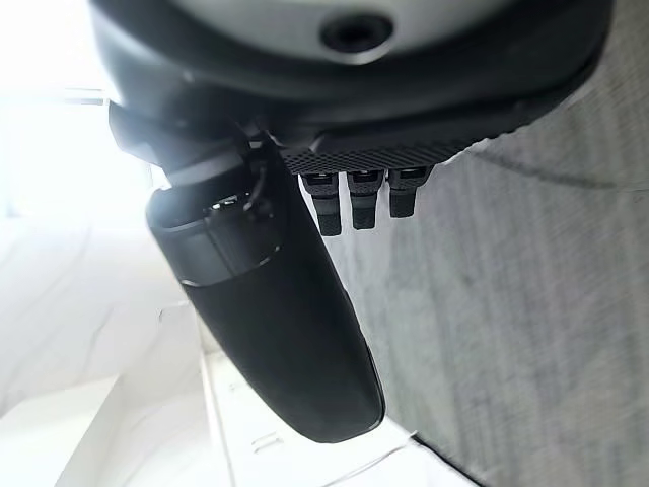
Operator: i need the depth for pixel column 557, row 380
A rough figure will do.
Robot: About 70 centimeters.
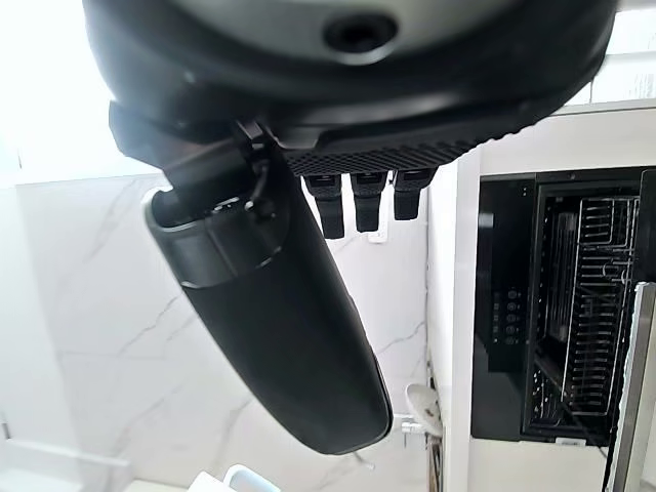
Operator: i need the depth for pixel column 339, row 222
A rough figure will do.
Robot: About 15 centimeters.
